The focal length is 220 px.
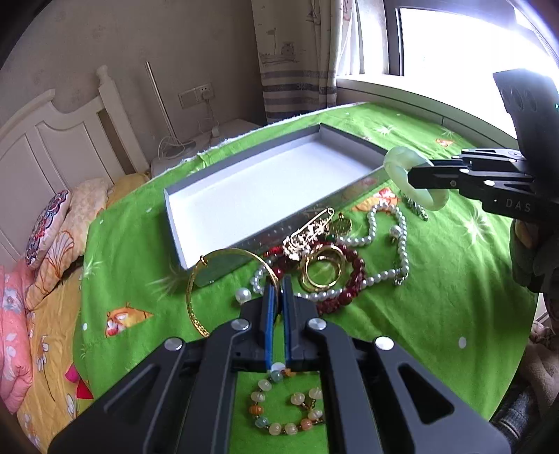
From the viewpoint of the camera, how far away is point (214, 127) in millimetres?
867

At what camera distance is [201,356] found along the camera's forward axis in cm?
6.7

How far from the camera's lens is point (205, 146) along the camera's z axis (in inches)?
32.45

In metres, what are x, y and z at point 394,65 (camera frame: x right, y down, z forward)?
(0.547, -0.777, 0.677)

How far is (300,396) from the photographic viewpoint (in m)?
0.115

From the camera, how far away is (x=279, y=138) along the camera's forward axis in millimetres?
337

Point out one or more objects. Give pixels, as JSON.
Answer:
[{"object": "thin gold bangle", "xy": [195, 300]}, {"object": "grey box", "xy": [207, 248]}]

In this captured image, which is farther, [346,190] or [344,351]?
[346,190]

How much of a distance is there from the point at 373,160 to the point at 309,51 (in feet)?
2.241

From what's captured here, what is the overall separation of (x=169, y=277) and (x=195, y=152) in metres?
0.740

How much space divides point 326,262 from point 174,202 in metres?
0.228

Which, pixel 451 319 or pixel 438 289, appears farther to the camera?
pixel 438 289

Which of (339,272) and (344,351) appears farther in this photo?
(339,272)

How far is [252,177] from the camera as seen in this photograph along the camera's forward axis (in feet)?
1.012

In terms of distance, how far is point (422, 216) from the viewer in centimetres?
21.0

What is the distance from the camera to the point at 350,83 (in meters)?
0.577

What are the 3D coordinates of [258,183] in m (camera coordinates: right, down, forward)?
(-0.028, -0.066, 0.297)

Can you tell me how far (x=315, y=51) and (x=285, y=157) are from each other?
2.061 feet
